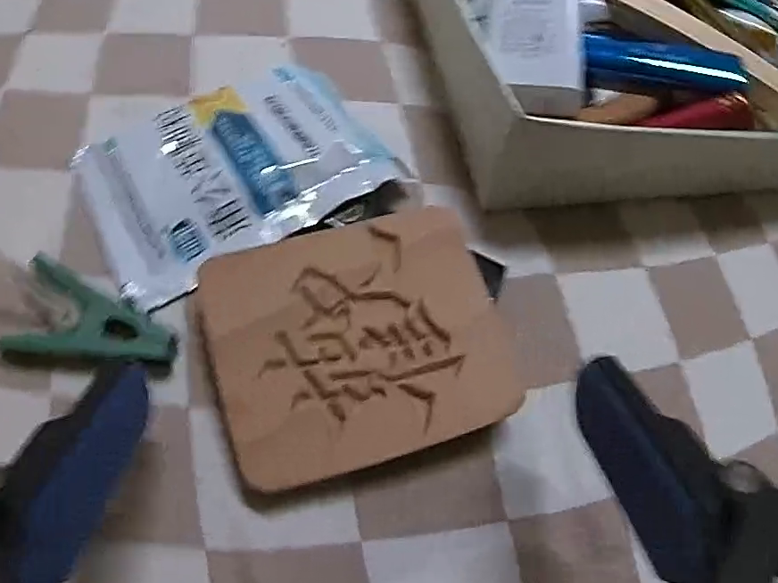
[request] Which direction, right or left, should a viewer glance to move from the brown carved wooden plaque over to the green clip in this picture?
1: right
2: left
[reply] 2: left
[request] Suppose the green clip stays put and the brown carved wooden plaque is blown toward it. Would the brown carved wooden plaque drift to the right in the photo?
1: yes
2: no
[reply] 2: no
